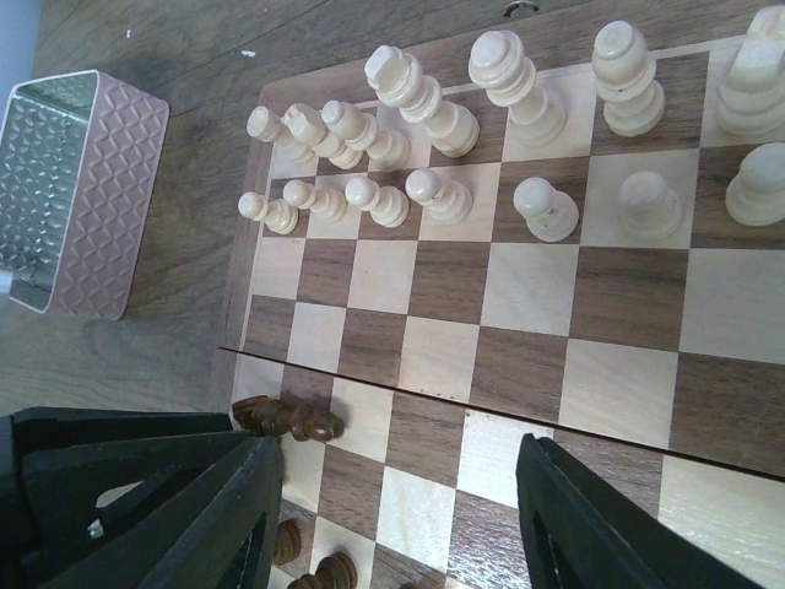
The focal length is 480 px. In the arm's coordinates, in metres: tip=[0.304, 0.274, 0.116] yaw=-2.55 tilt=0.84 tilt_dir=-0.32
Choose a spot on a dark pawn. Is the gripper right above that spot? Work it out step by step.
Dark pawn: pixel (334, 567)
Going straight down, the gripper lands at: (526, 437)
Error right in the image ≈ -0.075 m
Error up in the image ≈ -0.053 m
Image right, in the arm's axes = (cos(yaw), sin(yaw)) = (cos(-2.55), sin(-2.55)) = (-0.830, -0.558)
Image up, in the arm's axes = (-sin(yaw), cos(yaw)) = (0.558, -0.830)
Move = error right × image right + error up × image up = -0.075 × (-0.830, -0.558) + (-0.053) × (0.558, -0.830) = (0.033, 0.086) m
Goal = tip + move = (0.304, 0.274) + (0.033, 0.086) = (0.337, 0.360) m
Distance to move = √(0.033² + 0.086²) = 0.092 m
Lined up (within 0.02 m)? 0.092 ≥ 0.02, so no
